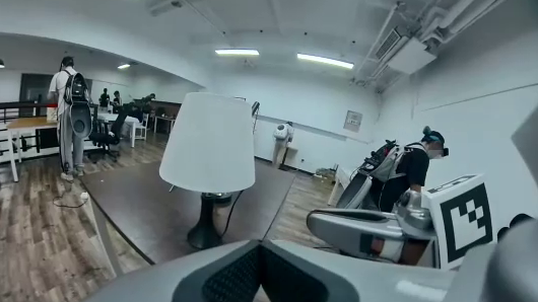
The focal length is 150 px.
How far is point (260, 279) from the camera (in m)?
0.098
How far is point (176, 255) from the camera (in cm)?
29.8
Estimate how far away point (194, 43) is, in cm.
344.4
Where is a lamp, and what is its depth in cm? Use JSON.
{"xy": [209, 149], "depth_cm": 25.4}
